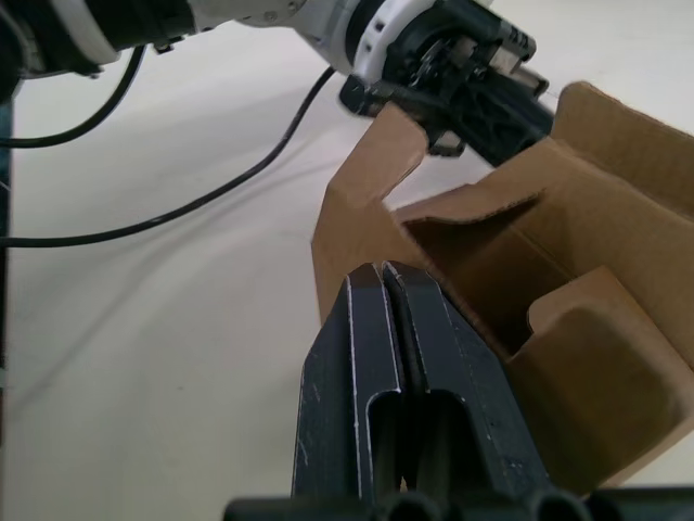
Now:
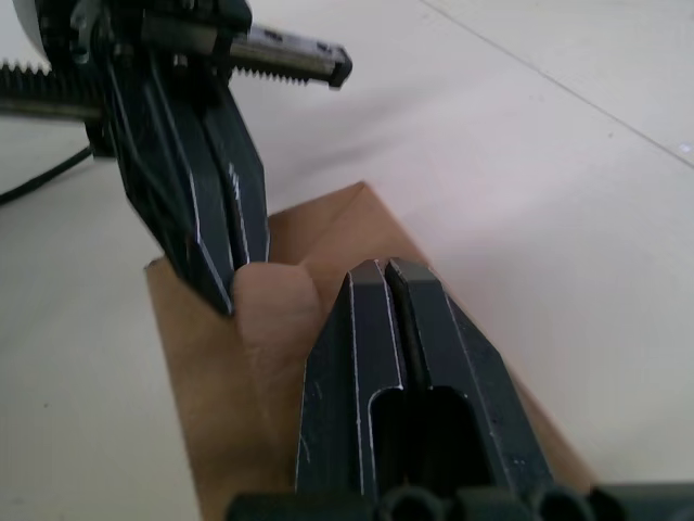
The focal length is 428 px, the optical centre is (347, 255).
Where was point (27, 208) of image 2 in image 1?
[142, 233]
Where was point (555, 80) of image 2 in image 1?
hidden
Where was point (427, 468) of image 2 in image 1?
on the gripper
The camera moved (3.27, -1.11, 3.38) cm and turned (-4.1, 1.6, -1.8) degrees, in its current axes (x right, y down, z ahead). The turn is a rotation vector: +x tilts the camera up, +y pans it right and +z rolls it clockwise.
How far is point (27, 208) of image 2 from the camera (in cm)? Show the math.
In image 1: (142, 233)
Lens distortion: small
Corrected for the turn = (142, 233) rotated by (4.1, -1.6, 1.8) degrees = (127, 195)
Shift in x = 127 − 27 = 100 px
Pixels from centre = 127 − 347 = -220 px
Depth = (focal length × move right − pixels from centre × move ahead) / shift = (428 × 3.27 − (-220) × 3.38) / 100 = (1399.56 − (-743.6)) / 100 = 2143.16 / 100 = 21.4 cm
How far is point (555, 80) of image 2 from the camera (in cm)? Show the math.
In image 1: hidden, so can't triangulate
Estimated depth ≈ 25.3 cm
